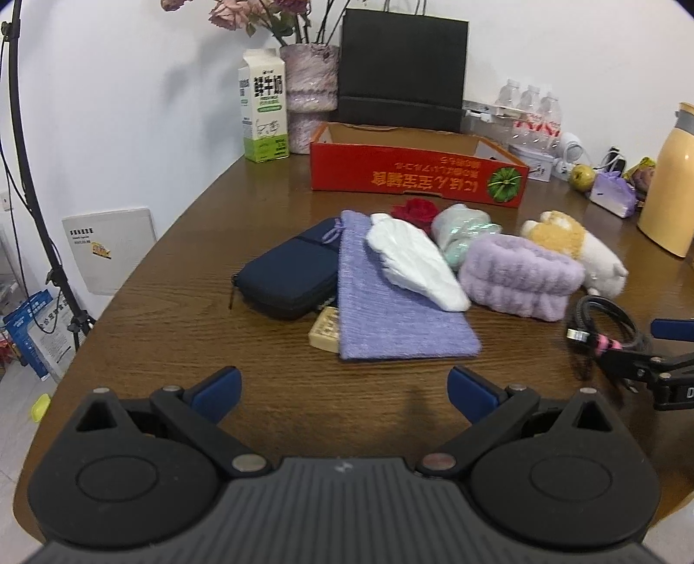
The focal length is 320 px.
1. Answer this for the image: the milk carton near (263, 113) closer to the camera than the lilac knit pouch near (391, 313)?
no
2. I want to know how far pixel (323, 364) is from the black paper bag near (401, 74). In centimetres, please.
59.2
3. Calculate the distance from the white cloth near (417, 265) to the milk carton near (263, 113). In centimetres, please.
47.5
